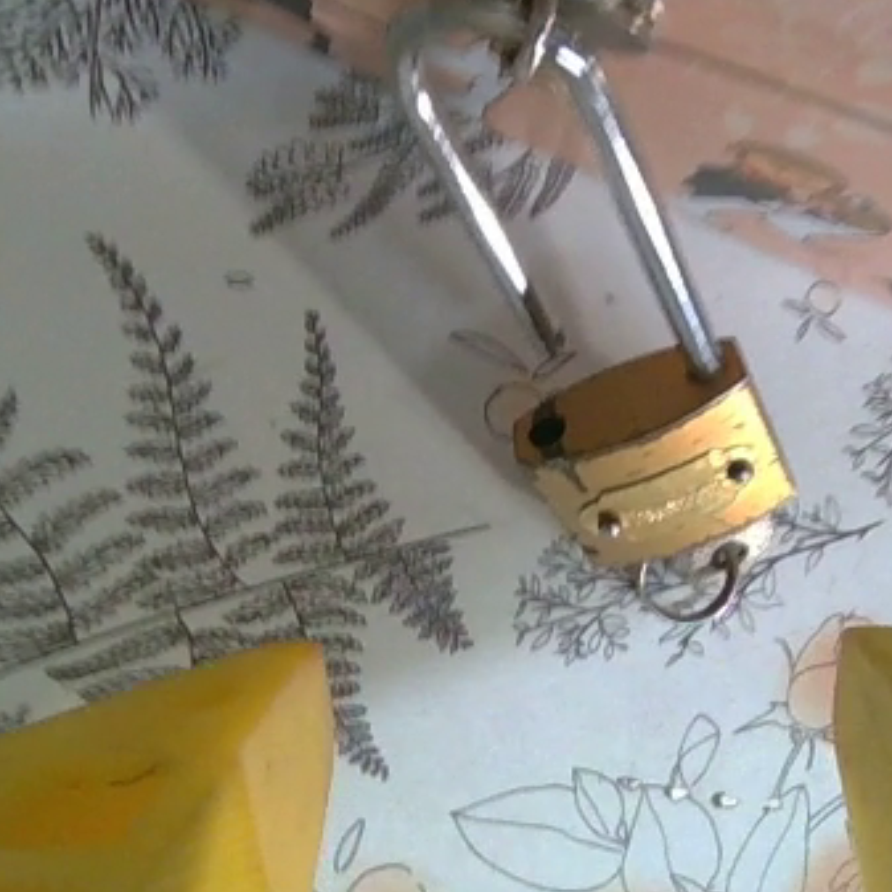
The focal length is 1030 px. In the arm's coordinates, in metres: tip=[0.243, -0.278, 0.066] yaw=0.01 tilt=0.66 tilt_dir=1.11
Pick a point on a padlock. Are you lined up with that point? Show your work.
Padlock: pixel (657, 456)
Going straight down, the gripper lands at: (461, 608)
Gap right in the picture ≈ 0.017 m
Gap up in the picture ≈ 0.020 m
Picture right, in the arm's axes = (cos(yaw), sin(yaw)) = (cos(0.01), sin(0.01)) = (1.000, 0.010)
Picture up, in the arm's axes = (-sin(yaw), cos(yaw)) = (-0.010, 1.000)
Move = gap right * picture right + gap up * picture up = 0.017 * (1.000, 0.010) + 0.020 * (-0.010, 1.000) = (0.017, 0.020) m
Target = tip + move = (0.243, -0.278) + (0.017, 0.020) = (0.260, -0.258) m
Length of the move = sqrt(0.017^2 + 0.020^2) = 0.026 m
Lined up (within 0.02 m)? 0.026 >= 0.02, so no
